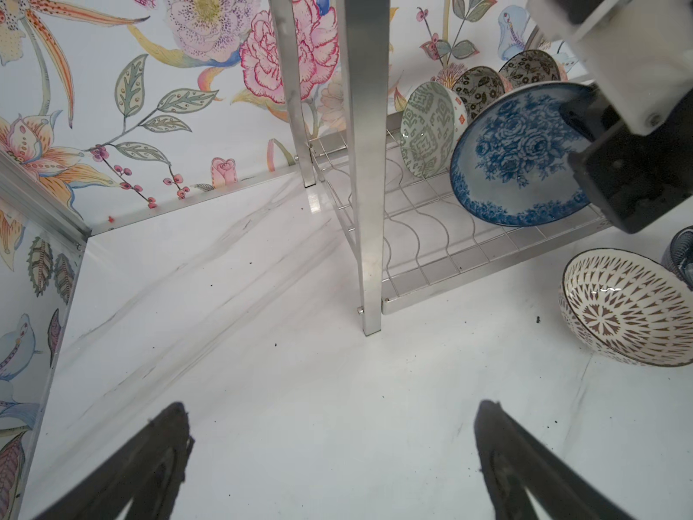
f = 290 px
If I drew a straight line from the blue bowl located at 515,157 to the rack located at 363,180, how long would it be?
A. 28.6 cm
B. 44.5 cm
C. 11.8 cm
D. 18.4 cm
D
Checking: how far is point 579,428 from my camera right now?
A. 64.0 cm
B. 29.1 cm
B
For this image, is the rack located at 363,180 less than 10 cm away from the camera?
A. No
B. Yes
A
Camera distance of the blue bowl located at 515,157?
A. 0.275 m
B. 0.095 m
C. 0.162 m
A
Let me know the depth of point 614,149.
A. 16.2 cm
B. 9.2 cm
A
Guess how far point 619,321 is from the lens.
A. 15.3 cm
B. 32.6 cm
B
